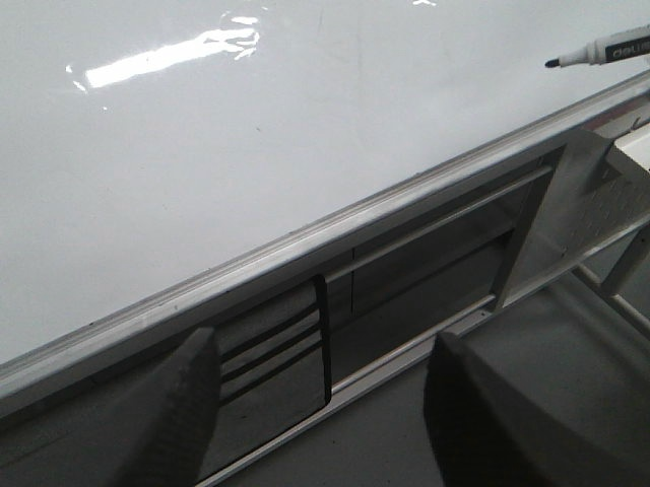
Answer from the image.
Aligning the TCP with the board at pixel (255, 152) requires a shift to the left.
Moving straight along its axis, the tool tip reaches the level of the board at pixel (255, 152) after 9 in.
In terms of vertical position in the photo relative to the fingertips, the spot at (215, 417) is further down.
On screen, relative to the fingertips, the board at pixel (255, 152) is higher.
